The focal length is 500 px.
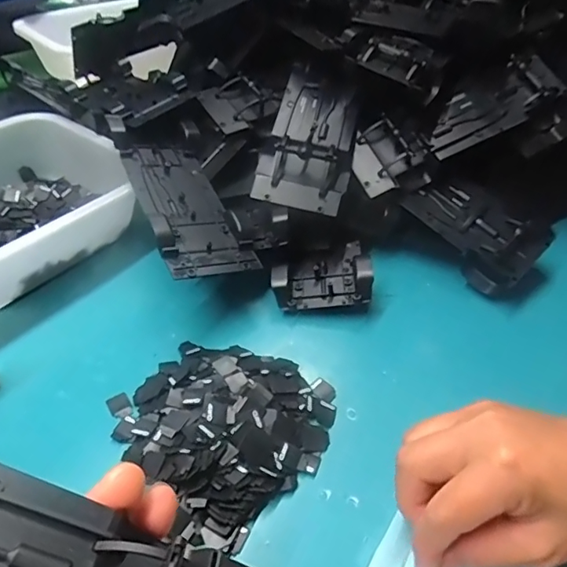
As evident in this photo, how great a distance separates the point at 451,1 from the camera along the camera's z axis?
0.466 meters

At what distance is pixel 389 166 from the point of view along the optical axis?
17.01 inches

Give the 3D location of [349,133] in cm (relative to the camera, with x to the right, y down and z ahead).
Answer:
(5.9, -13.2, 44.2)

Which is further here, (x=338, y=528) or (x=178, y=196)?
(x=178, y=196)

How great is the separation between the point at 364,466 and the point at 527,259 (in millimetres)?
222

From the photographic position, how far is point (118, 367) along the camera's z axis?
35.9cm

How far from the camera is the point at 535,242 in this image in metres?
0.417

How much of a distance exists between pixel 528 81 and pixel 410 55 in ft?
0.377

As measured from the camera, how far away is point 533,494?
225 mm

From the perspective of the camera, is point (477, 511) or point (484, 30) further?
point (484, 30)

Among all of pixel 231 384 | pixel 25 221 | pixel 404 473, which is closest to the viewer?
pixel 404 473

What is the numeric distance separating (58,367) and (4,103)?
38.2 centimetres

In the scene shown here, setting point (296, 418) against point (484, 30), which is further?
point (484, 30)

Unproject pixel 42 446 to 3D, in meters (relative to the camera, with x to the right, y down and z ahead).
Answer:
(-0.152, 0.103, 0.317)

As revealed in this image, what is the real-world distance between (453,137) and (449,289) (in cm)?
13.1

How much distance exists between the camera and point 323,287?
1.353 feet

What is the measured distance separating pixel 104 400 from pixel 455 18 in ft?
1.355

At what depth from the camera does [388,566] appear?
26.6 cm

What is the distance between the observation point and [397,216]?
1.413 ft

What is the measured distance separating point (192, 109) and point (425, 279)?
26.3 centimetres

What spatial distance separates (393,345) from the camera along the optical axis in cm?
38.0

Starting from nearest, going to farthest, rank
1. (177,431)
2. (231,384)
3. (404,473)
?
(404,473) < (177,431) < (231,384)

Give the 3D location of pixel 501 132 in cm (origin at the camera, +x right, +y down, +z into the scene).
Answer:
(18.5, -12.8, 42.5)
